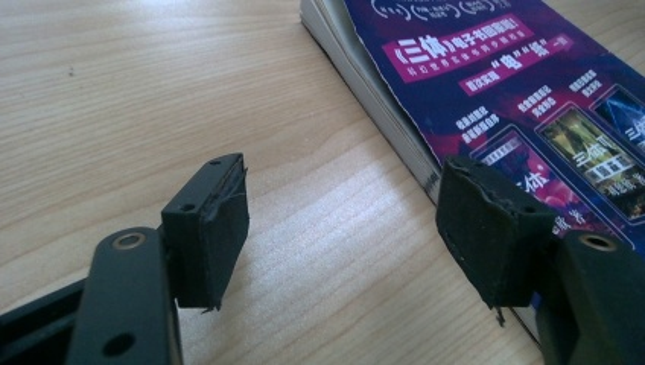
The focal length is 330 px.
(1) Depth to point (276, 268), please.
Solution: Somewhere near 11.8 cm.
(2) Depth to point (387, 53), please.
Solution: Somewhere near 16.3 cm.
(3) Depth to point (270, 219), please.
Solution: Somewhere near 12.7 cm.
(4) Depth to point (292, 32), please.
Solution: Somewhere near 18.9 cm.
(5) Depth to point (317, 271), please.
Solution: Somewhere near 11.9 cm.
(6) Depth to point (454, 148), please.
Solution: Somewhere near 14.2 cm.
